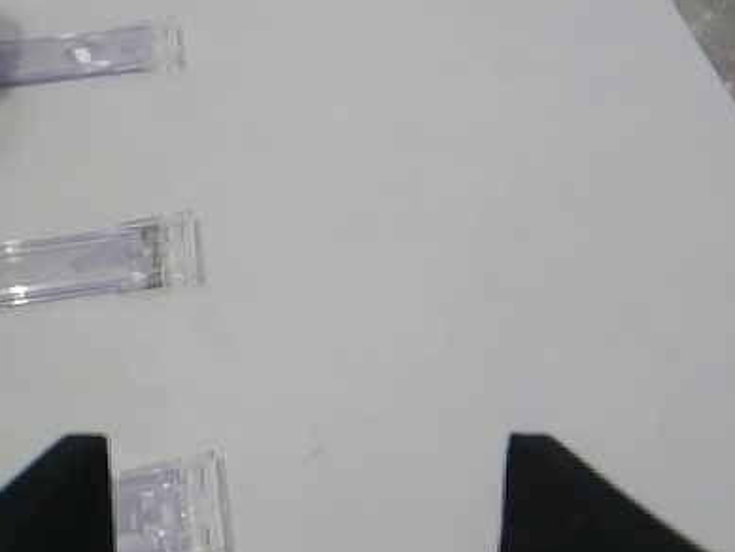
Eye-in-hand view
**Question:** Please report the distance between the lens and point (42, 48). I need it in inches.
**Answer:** Roughly 19.7 in.

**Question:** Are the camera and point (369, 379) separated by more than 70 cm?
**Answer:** no

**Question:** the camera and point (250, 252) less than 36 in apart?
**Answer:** yes

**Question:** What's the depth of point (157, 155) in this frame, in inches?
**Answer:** It's 17.8 in away.

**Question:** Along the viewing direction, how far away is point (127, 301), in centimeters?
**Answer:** 39.6 cm, roughly.

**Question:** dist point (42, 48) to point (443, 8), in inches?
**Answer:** I'd say 8.7 in.

